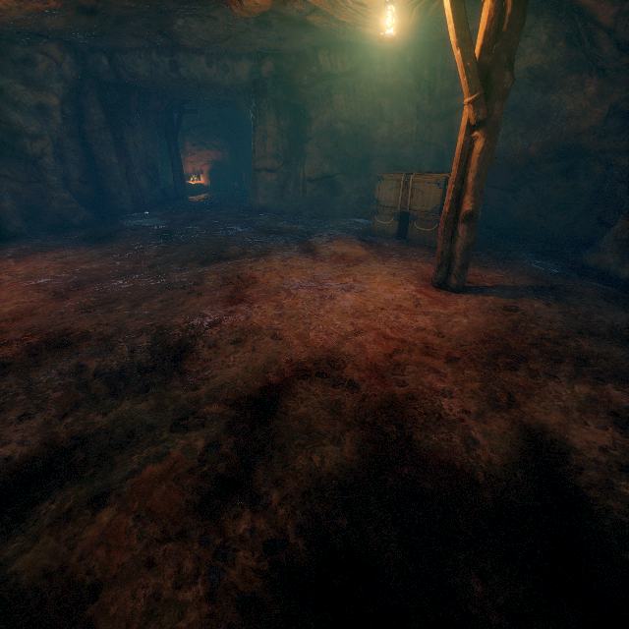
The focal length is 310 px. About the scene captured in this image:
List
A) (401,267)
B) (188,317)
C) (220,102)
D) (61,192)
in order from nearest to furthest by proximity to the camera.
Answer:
(188,317) → (401,267) → (61,192) → (220,102)

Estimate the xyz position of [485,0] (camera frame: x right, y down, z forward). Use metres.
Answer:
(2.19, -4.03, 4.04)

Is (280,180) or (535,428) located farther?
(280,180)

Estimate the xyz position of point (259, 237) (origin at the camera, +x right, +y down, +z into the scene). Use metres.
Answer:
(-1.56, -2.21, 9.01)

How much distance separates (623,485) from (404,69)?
11647 mm

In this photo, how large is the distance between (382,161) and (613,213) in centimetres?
731

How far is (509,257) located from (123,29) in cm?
1185

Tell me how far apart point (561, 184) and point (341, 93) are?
7563 mm

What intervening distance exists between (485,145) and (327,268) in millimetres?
3311

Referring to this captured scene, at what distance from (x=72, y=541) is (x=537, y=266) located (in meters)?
8.18

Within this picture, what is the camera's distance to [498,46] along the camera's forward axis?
4.07 m

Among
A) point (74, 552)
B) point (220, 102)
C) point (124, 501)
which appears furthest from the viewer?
point (220, 102)

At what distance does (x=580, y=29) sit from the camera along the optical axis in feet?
22.1

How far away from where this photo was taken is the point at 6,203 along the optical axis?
9039 millimetres

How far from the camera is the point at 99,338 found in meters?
3.97

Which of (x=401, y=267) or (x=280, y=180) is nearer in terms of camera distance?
(x=401, y=267)

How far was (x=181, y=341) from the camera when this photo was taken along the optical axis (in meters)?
3.99

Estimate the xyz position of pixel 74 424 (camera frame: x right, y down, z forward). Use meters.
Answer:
(-2.09, 0.95, 2.73)

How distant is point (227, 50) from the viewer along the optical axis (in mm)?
10141

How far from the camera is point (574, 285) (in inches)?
225

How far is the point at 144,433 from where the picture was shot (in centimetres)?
266

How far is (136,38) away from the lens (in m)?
9.40

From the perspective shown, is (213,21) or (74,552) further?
(213,21)
